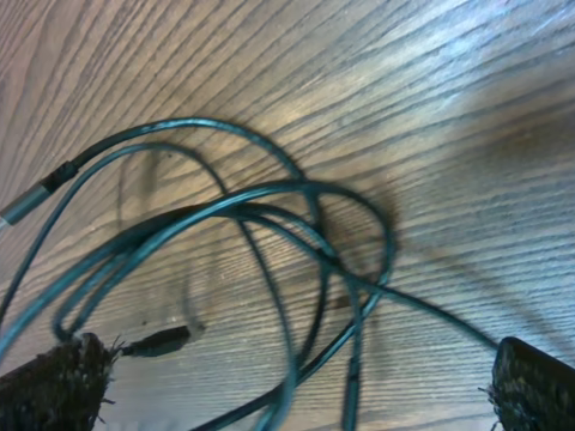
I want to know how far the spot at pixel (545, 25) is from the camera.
about 12.1 centimetres
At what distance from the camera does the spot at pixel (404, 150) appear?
about 15.6 centimetres
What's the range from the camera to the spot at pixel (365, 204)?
about 17.2 centimetres
